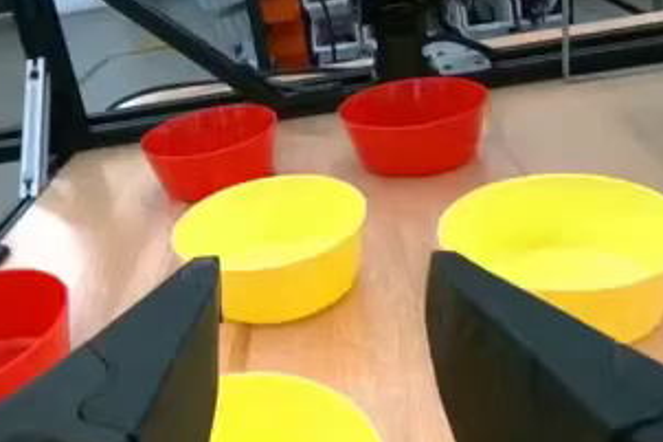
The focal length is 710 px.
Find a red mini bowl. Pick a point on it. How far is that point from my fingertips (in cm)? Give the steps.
Where the fingertips would meet: at (317, 281), depth ~ 10.9 cm
Red mini bowl: at (424, 102), depth ~ 61.8 cm
Ahead = object depth - fingertip depth = 61.8 - 10.9 = 50.9 cm
Right of the fingertips ~ 14.3 cm
Down from the fingertips ~ -6.8 cm
Total distance = sqrt(ahead**2 + right**2 + down**2) = sqrt(50.9**2 + 14.3**2 + (-6.8)**2) = 53.3 cm
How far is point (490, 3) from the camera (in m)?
2.230
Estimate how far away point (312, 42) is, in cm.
245.7
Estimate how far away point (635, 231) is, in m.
0.378
